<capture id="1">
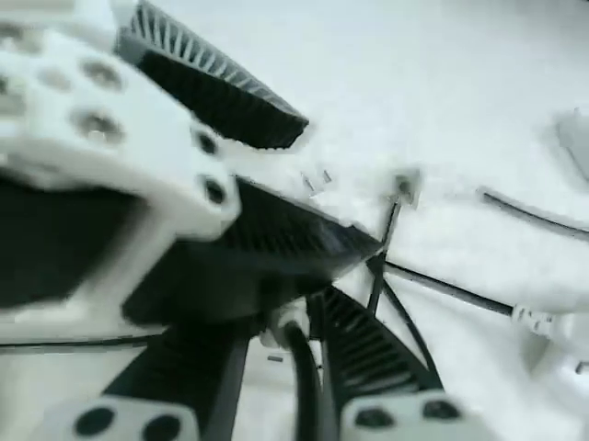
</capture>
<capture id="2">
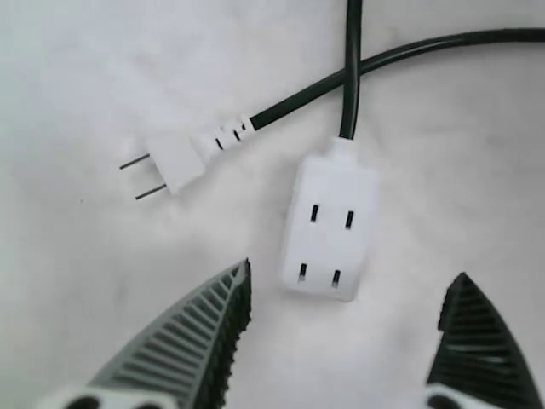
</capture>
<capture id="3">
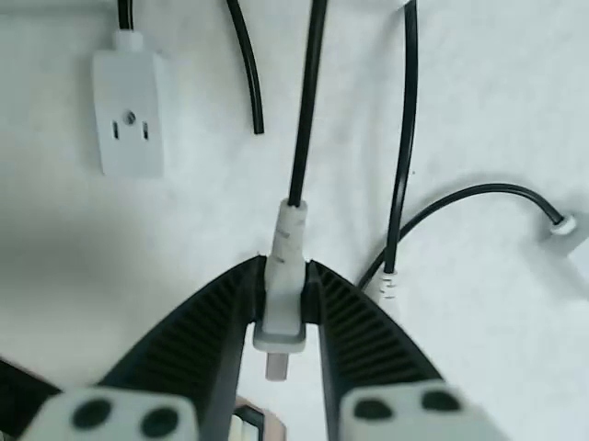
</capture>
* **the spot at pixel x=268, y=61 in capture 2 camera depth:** 145 millimetres
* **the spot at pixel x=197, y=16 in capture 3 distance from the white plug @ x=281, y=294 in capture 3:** 119 millimetres
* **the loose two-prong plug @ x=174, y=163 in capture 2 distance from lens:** 152 millimetres
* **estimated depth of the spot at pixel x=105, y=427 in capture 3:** 68 millimetres
